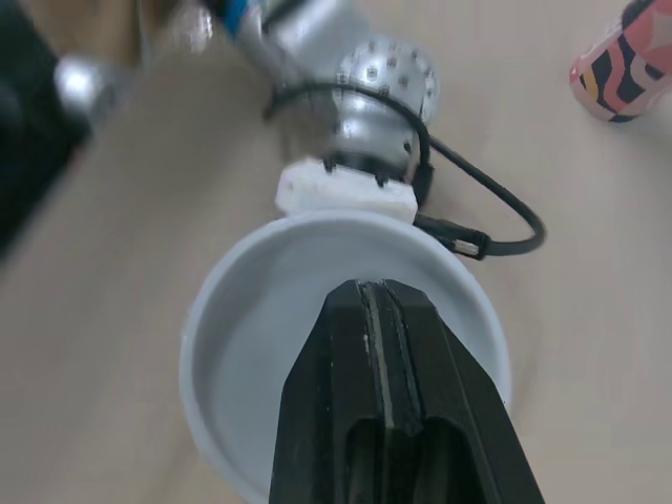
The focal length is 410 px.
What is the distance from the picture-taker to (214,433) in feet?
0.28

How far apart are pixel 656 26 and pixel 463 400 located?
0.993 feet

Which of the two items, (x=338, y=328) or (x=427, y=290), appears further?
(x=427, y=290)

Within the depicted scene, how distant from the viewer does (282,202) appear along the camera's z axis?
0.562 feet

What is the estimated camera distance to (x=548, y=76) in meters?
0.33

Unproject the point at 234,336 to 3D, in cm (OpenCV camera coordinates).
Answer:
(-2.4, 1.9, 9.4)

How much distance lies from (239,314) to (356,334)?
0.121 feet

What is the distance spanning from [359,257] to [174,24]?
0.26m

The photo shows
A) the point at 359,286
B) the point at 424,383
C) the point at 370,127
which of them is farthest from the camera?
the point at 370,127

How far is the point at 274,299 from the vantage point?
98mm

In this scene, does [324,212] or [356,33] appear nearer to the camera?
[324,212]

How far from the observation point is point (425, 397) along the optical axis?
0.06 meters

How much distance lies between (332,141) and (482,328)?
141mm

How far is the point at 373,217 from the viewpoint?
0.299 feet

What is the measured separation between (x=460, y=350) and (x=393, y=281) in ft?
0.07

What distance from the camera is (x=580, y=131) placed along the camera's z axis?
0.32 metres

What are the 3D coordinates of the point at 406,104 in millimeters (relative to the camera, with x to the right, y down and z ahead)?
(35, -74, 203)

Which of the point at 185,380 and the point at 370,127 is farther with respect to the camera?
the point at 370,127

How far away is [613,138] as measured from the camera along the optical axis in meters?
0.33

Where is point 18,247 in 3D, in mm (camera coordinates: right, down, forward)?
(-167, -3, 213)

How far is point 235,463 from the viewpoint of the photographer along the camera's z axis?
0.08 metres

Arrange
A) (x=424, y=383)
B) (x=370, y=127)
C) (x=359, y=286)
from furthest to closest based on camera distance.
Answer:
(x=370, y=127) → (x=359, y=286) → (x=424, y=383)

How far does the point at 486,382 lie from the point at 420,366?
0.036 feet
